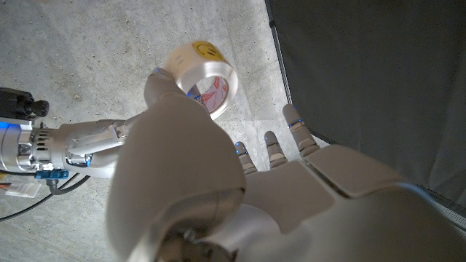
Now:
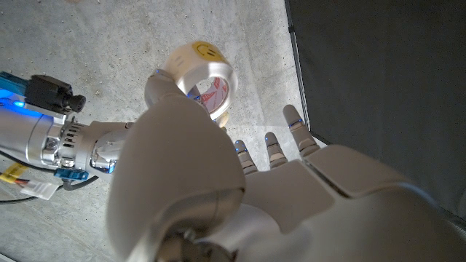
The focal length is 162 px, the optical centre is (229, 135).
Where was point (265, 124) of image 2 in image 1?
[252, 118]
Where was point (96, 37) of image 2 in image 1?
[70, 38]
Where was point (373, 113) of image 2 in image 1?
[352, 101]
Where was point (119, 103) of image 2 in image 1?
[100, 107]
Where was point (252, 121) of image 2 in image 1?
[239, 116]
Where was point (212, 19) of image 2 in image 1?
[193, 16]
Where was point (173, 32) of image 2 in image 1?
[153, 30]
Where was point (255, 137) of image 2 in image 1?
[243, 133]
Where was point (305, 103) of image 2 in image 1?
[289, 96]
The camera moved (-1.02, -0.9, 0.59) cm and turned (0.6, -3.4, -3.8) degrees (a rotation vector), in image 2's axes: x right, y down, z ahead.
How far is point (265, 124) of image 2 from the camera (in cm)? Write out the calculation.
In image 1: (252, 118)
Lens distortion: small
Corrected for the turn = (252, 118) rotated by (-0.6, 3.4, 3.8) degrees = (263, 121)
Parallax in y = 121 - 124 = -3 px, too small to triangulate
Depth ~ 99.9 cm
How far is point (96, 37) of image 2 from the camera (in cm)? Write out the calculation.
In image 1: (70, 38)
Lens distortion: small, but non-square pixels can throw off triangulation
Depth ~ 61.9 cm
